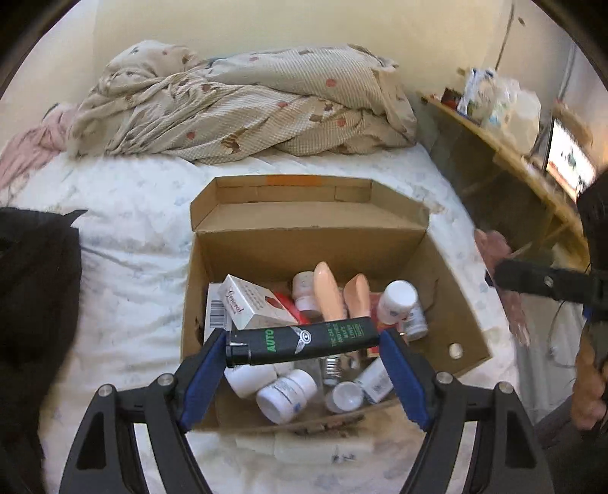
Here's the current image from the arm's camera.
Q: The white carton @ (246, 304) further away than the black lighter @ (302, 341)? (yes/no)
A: yes
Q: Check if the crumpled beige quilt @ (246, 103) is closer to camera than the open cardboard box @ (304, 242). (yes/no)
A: no
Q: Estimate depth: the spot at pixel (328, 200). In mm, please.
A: 398 millimeters
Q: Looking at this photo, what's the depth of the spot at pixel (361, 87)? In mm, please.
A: 415 millimeters
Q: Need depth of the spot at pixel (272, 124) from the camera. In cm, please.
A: 41.3 centimeters
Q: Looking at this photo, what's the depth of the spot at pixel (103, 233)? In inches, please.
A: 11.5 inches
